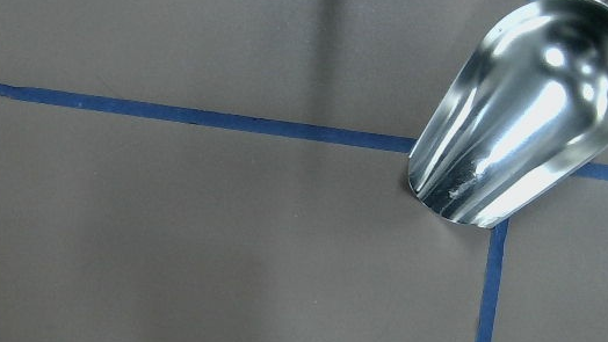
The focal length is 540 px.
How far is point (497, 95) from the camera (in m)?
0.325
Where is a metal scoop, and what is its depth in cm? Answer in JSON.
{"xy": [549, 88], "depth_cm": 32.4}
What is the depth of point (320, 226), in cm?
35.6
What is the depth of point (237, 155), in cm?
35.8
